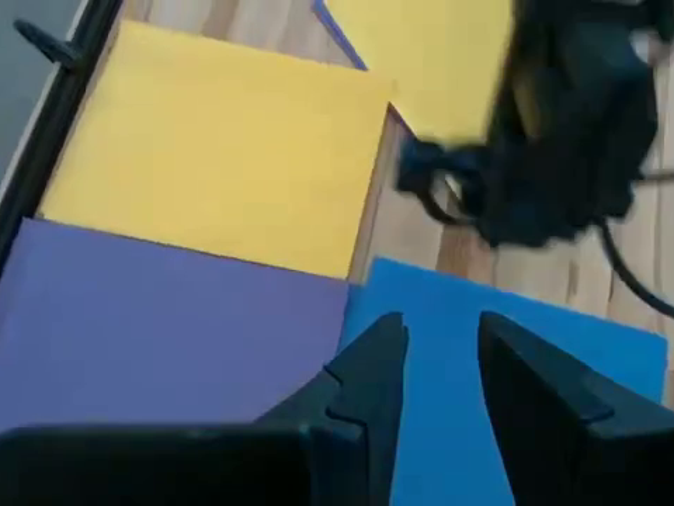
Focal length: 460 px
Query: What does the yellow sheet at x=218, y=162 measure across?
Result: 309 mm
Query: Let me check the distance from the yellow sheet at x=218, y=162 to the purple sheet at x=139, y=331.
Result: 182 mm
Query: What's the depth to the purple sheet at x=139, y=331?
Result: 422 mm
